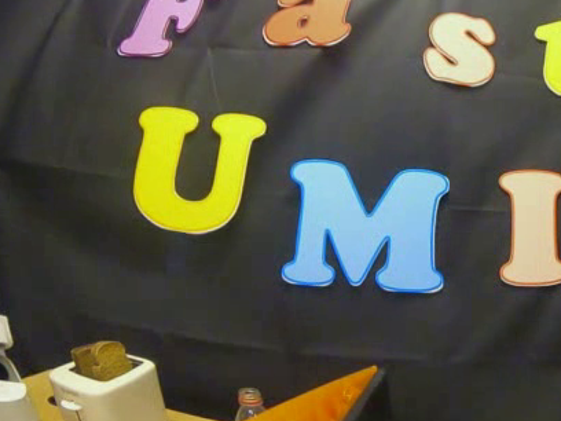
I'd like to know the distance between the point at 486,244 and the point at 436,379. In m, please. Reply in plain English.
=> The distance is about 0.375m.
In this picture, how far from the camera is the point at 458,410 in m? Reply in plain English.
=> Approximately 0.864m.
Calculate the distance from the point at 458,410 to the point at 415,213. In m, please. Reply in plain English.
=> About 0.532m, straight-line.
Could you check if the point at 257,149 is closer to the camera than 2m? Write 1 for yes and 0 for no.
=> 1
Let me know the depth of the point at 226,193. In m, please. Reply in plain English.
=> It's about 1.050m away.
